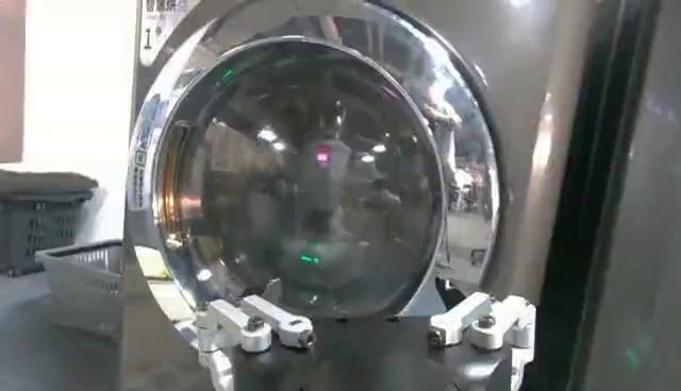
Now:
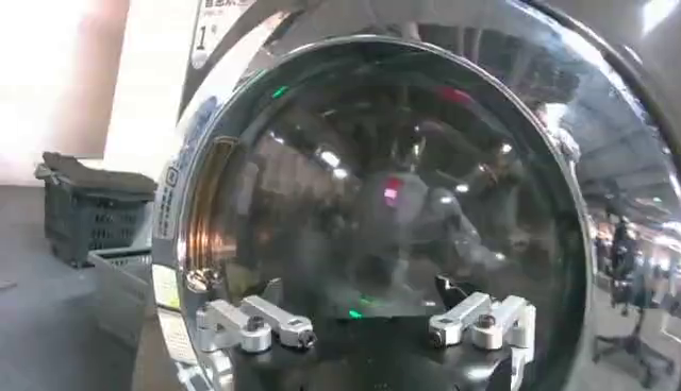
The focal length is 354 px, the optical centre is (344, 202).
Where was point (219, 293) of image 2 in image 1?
[194, 252]
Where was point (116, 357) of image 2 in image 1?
[85, 347]
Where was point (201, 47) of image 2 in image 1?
[148, 46]
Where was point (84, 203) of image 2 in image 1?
[13, 208]
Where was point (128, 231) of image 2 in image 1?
[64, 233]
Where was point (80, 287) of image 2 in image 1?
[26, 293]
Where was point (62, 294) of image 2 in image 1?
[8, 302]
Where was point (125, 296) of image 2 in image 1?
[85, 289]
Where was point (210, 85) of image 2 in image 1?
[164, 81]
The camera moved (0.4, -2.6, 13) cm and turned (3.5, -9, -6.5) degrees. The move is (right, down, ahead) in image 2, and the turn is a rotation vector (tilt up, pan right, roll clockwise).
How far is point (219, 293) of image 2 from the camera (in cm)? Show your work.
Match in image 1: (194, 252)
Lens distortion: small
Corrected for the turn = (194, 252) rotated by (-3.5, 9, 6.5) degrees = (249, 257)
Parallax in y = 257 - 293 = -36 px
Pixels from centre = 257 - 202 = 55 px
Depth = (focal length · move down - pixels from centre · move ahead) / parallax = (354 · (-2.6) - 55 · 13) / (-36) = (-920.4 - 715) / (-36) = -1635.4 / (-36) = 45.4 cm
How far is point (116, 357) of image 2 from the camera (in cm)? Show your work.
Match in image 1: (85, 347)
Lens distortion: small
Corrected for the turn = (85, 347) rotated by (-3.5, 9, 6.5) degrees = (143, 332)
Parallax in x = 143 - 116 = 27 px
Pixels from centre = 143 - 344 = -201 px
Depth = (focal length · move right - pixels from centre · move ahead) / parallax = (354 · 0.4 - (-201) · 13) / 27 = (141.6 - (-2613)) / 27 = 2754.6 / 27 = 102.0 cm
